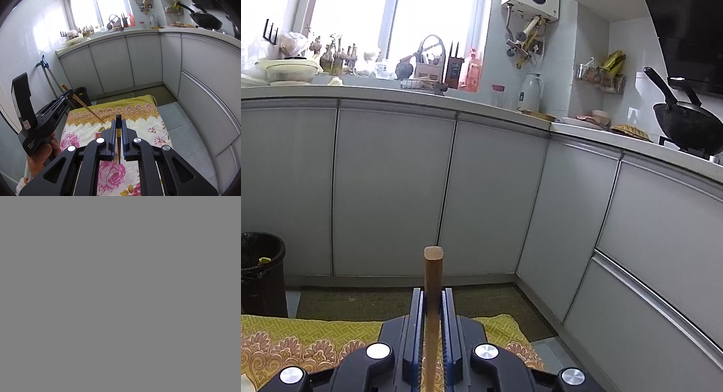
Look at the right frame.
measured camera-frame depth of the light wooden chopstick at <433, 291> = 11.1 cm
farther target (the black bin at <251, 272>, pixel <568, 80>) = pixel <568, 80>
